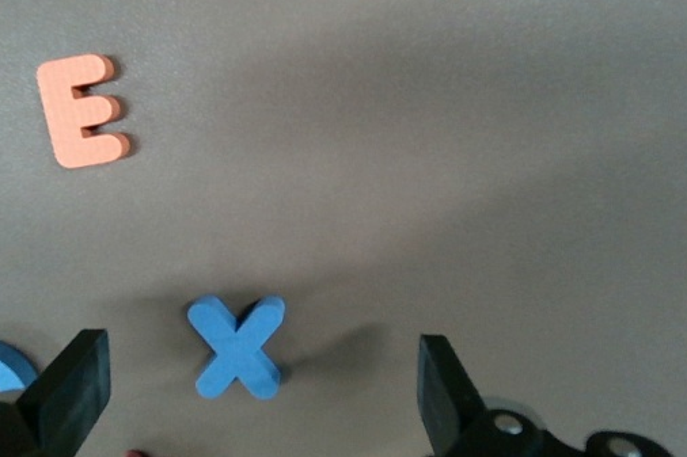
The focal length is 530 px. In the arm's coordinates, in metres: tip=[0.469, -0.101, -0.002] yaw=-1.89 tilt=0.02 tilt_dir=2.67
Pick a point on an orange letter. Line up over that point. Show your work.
Orange letter: at (78, 148)
Spot straight below the gripper: (264, 359)
Offset right in the picture ≈ -0.053 m
Offset up in the picture ≈ 0.067 m
Picture right, in the arm's axes = (cos(yaw), sin(yaw)) = (cos(-1.89), sin(-1.89)) = (-0.314, -0.949)
Picture up, in the arm's axes = (-sin(yaw), cos(yaw)) = (0.949, -0.314)
Move = offset right · picture right + offset up · picture up = -0.053 · (-0.314, -0.949) + 0.067 · (0.949, -0.314) = (0.080, 0.029) m
Target = tip + move = (0.469, -0.101) + (0.080, 0.029) = (0.549, -0.072) m
Distance to move = √(0.080² + 0.029²) = 0.085 m
Lined up already (within 0.02 m)? 0.085 ≥ 0.02, so no
